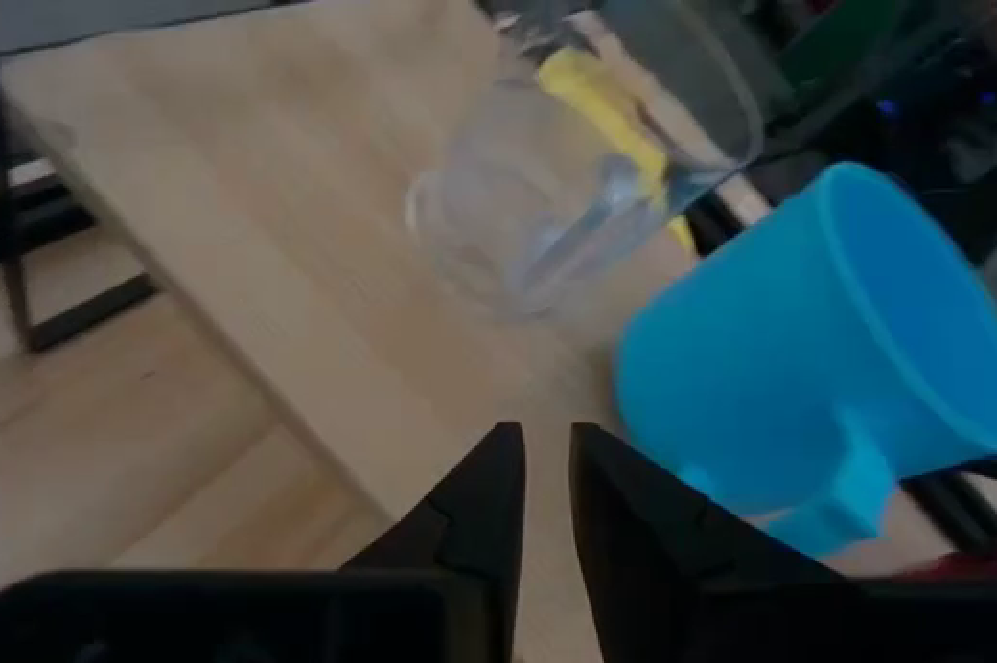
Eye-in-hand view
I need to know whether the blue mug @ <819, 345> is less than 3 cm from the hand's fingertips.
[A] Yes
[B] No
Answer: B
